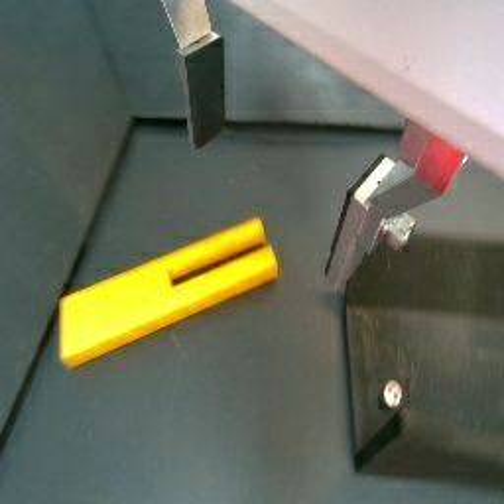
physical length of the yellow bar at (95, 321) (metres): 0.149
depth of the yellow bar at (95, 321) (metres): 0.206
